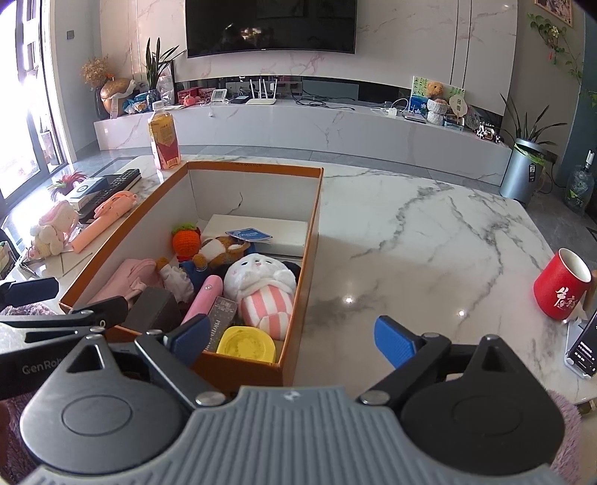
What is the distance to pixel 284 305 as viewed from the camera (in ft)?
0.87

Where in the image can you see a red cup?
[562, 285]

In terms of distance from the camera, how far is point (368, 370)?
27.9cm

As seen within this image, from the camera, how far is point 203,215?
1.530 ft

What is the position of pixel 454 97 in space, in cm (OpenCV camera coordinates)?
(110.8, -106.5, 148.9)

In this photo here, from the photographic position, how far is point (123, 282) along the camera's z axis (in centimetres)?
24.8

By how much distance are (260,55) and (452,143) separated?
4.775ft

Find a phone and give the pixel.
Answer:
(586, 343)

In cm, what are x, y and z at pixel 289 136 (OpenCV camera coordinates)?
(-3.1, -77.2, 177.8)

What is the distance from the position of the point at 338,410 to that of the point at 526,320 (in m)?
0.44

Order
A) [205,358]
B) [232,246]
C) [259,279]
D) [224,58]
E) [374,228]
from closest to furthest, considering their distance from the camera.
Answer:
[205,358], [259,279], [232,246], [374,228], [224,58]

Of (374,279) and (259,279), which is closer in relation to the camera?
(259,279)

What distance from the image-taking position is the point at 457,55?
1315 millimetres

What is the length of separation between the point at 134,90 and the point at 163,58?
1.386 ft

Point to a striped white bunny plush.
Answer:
(261, 291)

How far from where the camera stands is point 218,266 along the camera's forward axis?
0.32 m

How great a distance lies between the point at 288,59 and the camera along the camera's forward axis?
1.63m

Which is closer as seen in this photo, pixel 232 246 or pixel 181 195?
pixel 232 246

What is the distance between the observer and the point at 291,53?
5.231 ft

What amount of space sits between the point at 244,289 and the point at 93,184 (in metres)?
0.53
